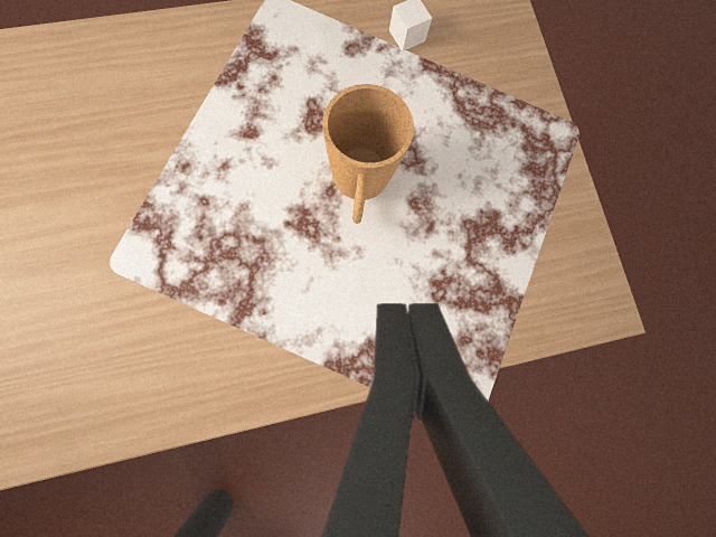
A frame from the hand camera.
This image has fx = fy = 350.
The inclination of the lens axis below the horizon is 79 deg.
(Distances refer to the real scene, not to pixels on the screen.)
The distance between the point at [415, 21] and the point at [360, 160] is 192 mm.
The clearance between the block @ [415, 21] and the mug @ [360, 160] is 149 mm.
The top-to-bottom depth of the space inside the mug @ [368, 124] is 103 mm.
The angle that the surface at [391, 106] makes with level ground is 86 deg.
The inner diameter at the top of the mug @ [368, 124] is 80 mm.
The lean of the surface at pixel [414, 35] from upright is 0 deg.
